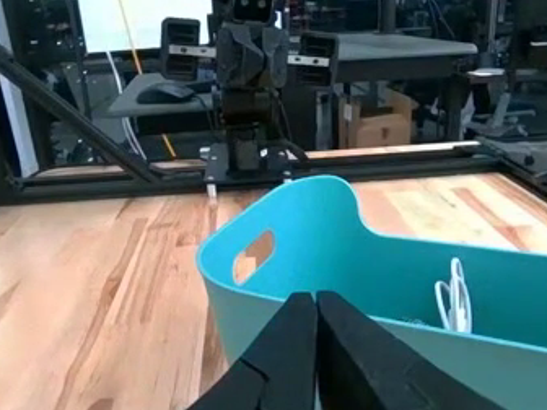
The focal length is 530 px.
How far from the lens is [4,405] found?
0.350m

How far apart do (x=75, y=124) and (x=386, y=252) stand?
485 mm

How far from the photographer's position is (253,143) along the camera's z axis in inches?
28.95

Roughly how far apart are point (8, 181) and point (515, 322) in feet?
2.169

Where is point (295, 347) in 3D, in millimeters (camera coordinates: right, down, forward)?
(3, 21, 77)

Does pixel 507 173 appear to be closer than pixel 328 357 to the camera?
No

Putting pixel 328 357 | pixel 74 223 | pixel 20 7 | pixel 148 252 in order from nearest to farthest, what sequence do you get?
pixel 328 357
pixel 148 252
pixel 74 223
pixel 20 7

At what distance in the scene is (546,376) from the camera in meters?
0.206

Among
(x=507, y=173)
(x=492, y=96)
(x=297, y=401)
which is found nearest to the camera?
(x=297, y=401)

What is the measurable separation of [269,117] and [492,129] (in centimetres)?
291.0

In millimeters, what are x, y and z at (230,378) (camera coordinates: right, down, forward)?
(-6, 22, 67)

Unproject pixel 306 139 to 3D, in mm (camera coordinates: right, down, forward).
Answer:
(71, -138, 1117)

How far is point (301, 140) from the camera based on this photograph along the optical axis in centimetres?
111.7

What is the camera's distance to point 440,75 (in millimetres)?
1119

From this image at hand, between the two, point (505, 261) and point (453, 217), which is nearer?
point (505, 261)

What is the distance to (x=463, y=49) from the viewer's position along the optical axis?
1.111 metres

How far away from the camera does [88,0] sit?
289.4 cm

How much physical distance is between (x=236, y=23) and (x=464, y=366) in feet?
1.585

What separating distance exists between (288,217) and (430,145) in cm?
56.0

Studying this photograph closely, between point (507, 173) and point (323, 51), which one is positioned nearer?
point (323, 51)

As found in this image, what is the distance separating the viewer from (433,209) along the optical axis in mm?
640

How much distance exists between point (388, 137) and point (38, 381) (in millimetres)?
3093

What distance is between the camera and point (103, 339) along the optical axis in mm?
419
